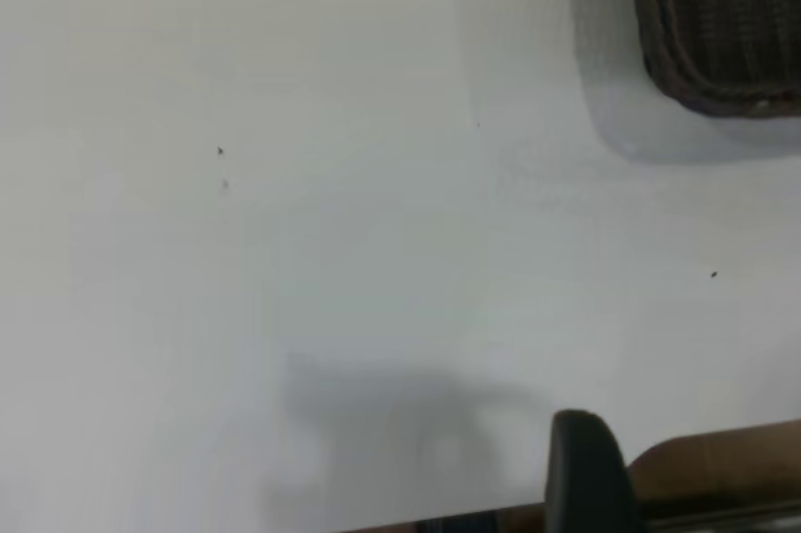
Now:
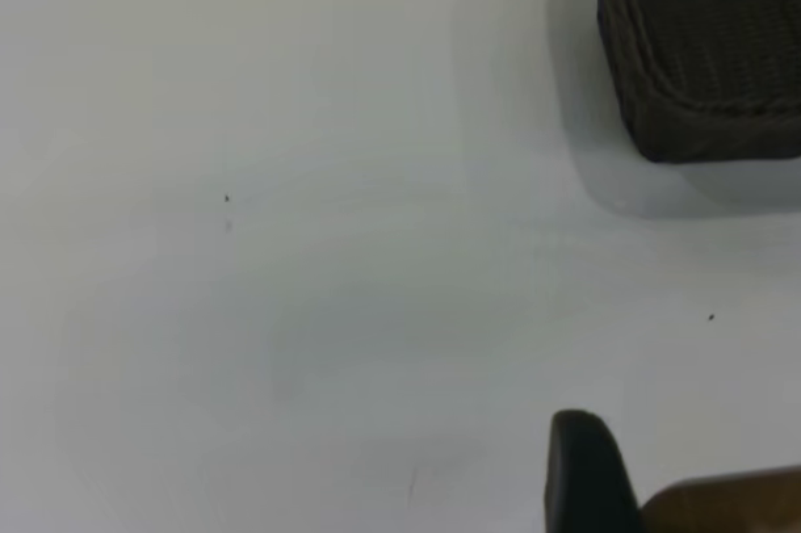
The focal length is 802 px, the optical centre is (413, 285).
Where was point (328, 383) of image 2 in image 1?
[336, 350]
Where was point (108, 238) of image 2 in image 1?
[101, 197]
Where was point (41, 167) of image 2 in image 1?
[19, 114]
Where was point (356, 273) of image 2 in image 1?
[358, 232]
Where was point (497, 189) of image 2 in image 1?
[502, 132]
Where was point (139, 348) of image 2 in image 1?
[150, 316]
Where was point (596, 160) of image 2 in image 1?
[609, 94]
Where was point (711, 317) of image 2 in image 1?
[712, 273]
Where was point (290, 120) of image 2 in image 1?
[279, 49]
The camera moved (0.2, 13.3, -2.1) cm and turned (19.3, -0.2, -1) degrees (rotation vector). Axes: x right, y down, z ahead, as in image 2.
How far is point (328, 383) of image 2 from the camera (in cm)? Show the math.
Match in image 1: (336, 350)
Lens distortion: small
Without the rotation = (336, 350) rotated by (-19.3, 0.2, 1) degrees = (328, 639)
Shift in y = 639 − 383 = 256 px
Pixels from centre = 639 − 285 = 354 px
Depth = (focal length × move down − pixels from centre × move ahead) ÷ shift = (802 × 13.3 − 354 × (-2.1)) ÷ 256 = (10666.6 − (-743.4)) ÷ 256 = 11410 ÷ 256 = 44.6 cm
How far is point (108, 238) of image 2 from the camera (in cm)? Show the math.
Match in image 1: (101, 197)
Lens distortion: small
Without the rotation = (101, 197) rotated by (-19.3, 0.2, 1) degrees = (98, 465)
Shift in y = 465 − 238 = 227 px
Pixels from centre = 465 − 285 = 180 px
Depth = (focal length × move down − pixels from centre × move ahead) ÷ shift = (802 × 13.3 − 180 × (-2.1)) ÷ 227 = (10666.6 − (-378)) ÷ 227 = 11044.6 ÷ 227 = 48.7 cm
